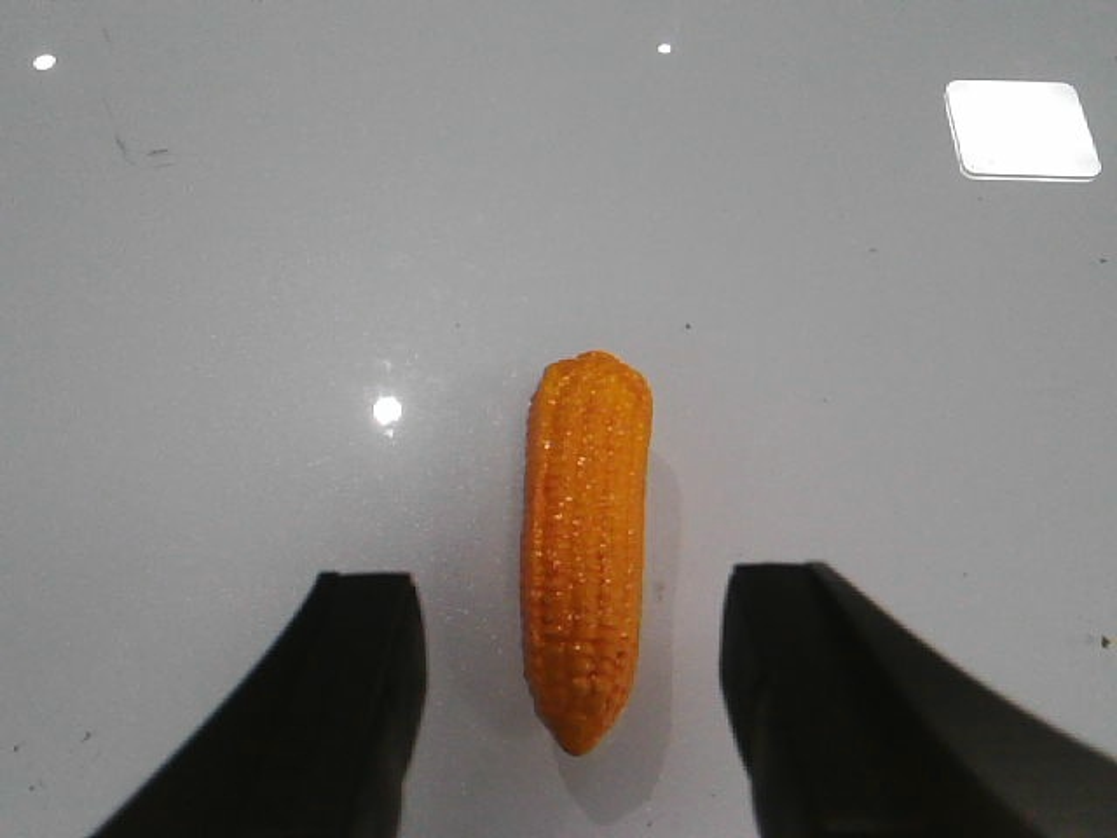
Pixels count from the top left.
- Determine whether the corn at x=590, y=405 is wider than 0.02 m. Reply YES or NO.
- YES
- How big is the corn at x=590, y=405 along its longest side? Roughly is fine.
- 0.13 m
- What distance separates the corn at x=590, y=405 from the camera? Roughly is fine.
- 0.30 m
